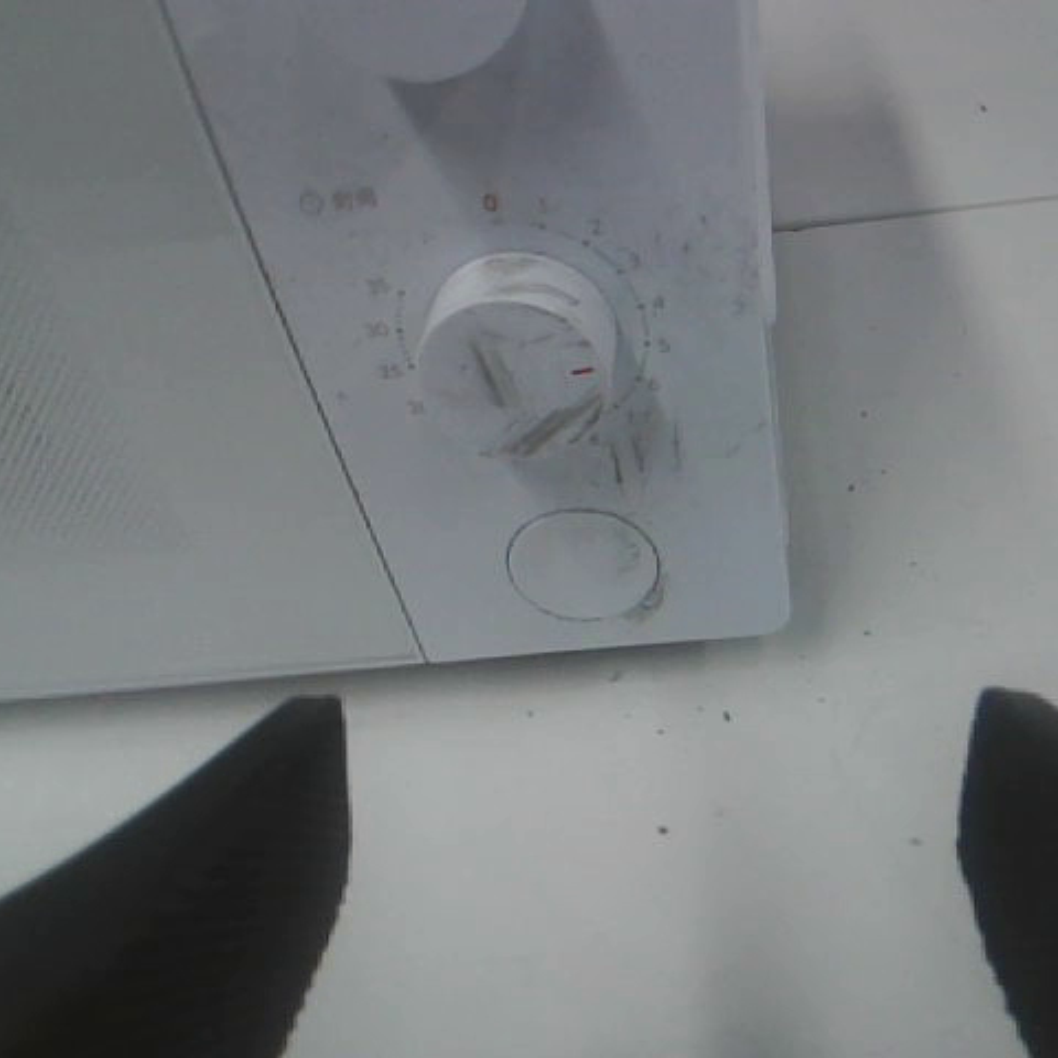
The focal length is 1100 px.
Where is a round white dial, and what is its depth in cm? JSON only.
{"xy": [516, 351], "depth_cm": 19.9}
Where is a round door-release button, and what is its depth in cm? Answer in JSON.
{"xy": [580, 563], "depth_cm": 25.6}
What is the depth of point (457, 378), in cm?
20.4
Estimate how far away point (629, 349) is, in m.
0.218
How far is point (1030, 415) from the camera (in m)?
0.353
